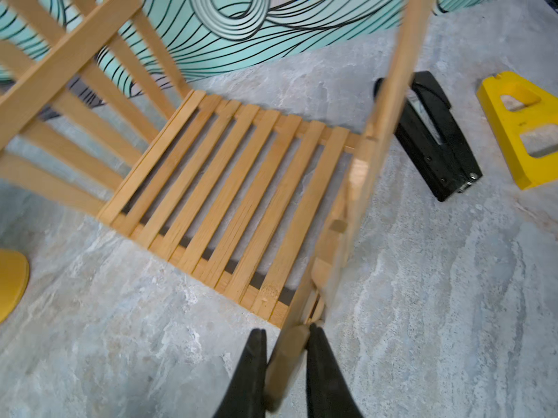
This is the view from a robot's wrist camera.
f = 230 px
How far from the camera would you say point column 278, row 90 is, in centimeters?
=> approx. 33.4 cm
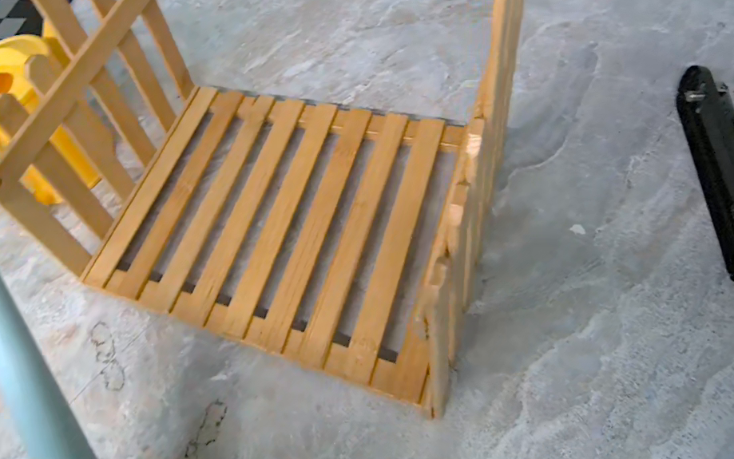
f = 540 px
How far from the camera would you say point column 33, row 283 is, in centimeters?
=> approx. 42.4 cm
